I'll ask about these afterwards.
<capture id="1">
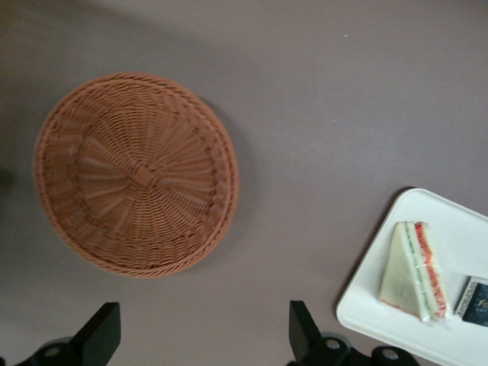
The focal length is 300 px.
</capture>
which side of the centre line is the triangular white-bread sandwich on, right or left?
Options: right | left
right
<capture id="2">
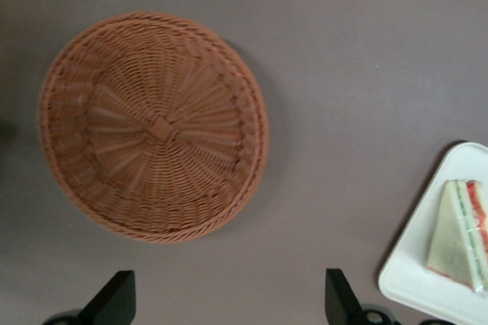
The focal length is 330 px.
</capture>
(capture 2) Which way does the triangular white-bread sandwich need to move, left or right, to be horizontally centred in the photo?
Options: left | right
left
